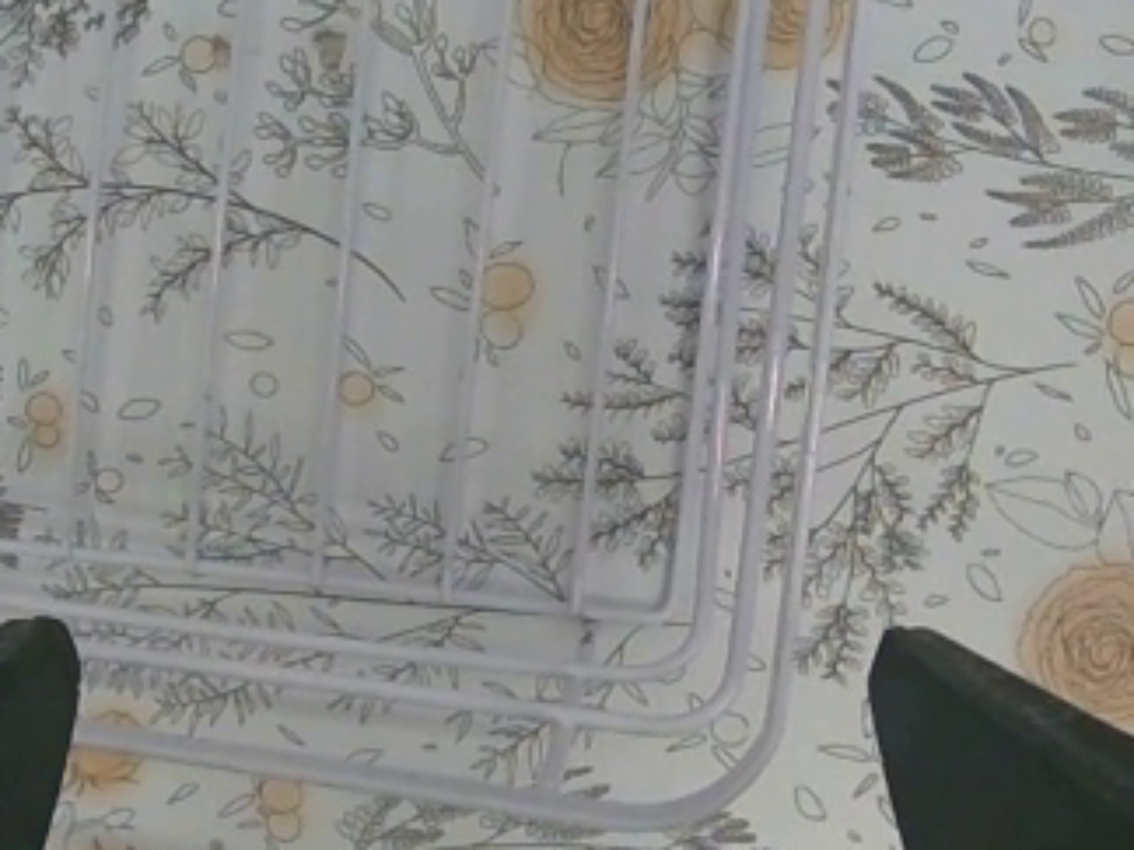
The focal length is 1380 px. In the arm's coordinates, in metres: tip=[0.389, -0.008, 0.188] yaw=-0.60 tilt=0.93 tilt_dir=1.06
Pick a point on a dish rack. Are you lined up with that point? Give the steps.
Dish rack: pixel (211, 173)
Where the gripper would land if lowered vertically: (563, 605)
Error right in the picture ≈ -0.086 m
Error up in the picture ≈ 0.102 m
Picture right, in the arm's axes = (cos(yaw), sin(yaw)) = (cos(-0.60), sin(-0.60)) = (0.825, -0.565)
Picture up, in the arm's axes = (-sin(yaw), cos(yaw)) = (0.565, 0.825)
Move = error right × picture right + error up × picture up = -0.086 × (0.825, -0.565) + 0.102 × (0.565, 0.825) = (-0.013, 0.133) m
Goal = tip + move = (0.389, -0.008) + (-0.013, 0.133) = (0.376, 0.125) m
Distance to move = √((-0.013)² + 0.133²) = 0.134 m
Lined up (within 0.02 m)? 0.134 ≥ 0.02, so no
